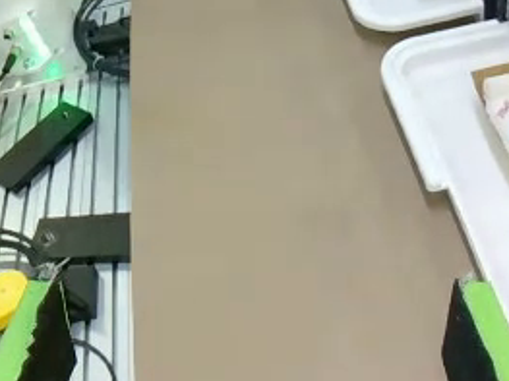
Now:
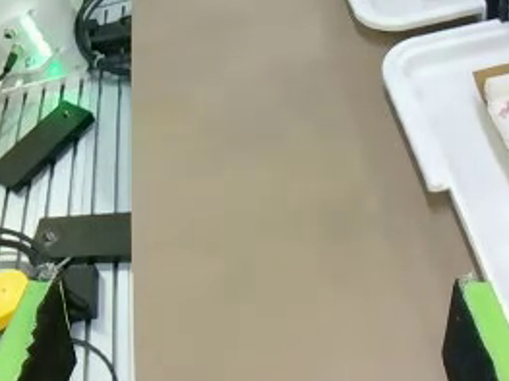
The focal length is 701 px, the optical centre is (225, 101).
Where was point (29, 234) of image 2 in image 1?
[29, 235]
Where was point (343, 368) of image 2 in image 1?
[342, 367]
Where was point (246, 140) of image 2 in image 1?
[245, 140]
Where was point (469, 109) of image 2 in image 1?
[467, 109]
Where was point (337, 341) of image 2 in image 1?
[336, 340]
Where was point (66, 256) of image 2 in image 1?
[66, 256]
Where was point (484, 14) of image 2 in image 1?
[482, 14]
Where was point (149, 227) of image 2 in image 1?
[149, 227]
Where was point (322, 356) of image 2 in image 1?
[321, 356]
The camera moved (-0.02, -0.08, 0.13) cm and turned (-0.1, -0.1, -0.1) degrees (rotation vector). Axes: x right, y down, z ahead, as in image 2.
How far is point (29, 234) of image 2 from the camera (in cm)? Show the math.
Same point in image 1: (29, 235)
Lens distortion: too large to triangulate
Estimated depth: about 80.0 cm
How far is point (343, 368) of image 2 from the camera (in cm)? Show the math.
Same point in image 1: (342, 367)
Lens distortion: too large to triangulate
Estimated depth: about 44.6 cm
